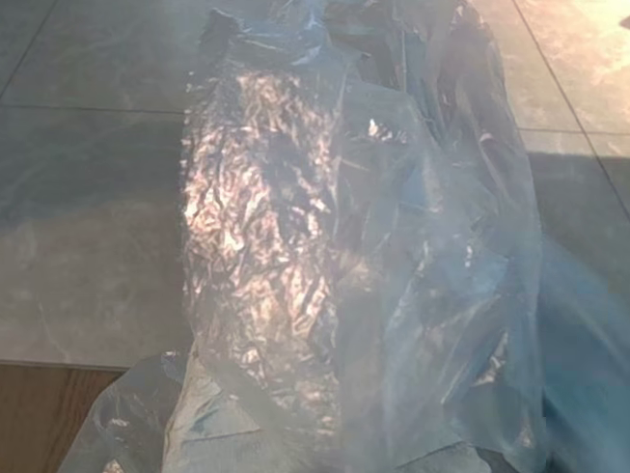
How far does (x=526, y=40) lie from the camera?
1.607m

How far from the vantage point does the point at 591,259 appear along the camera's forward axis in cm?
107.5

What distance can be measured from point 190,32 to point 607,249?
1.007 metres

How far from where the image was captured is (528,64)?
4.994ft

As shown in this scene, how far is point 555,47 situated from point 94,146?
3.685ft

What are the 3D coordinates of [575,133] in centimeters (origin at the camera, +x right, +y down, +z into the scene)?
(51.6, -20.6, 133.2)

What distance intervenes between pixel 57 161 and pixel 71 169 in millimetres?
37

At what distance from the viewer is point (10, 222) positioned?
1004 millimetres

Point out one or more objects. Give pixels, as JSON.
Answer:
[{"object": "trash bag", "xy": [363, 209]}]

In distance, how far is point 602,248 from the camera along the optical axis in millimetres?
1104

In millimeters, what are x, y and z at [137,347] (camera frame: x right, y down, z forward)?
(-254, 158, 862)

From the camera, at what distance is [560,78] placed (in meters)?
1.491

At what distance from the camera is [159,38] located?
147.2 cm

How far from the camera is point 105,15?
1.530 metres
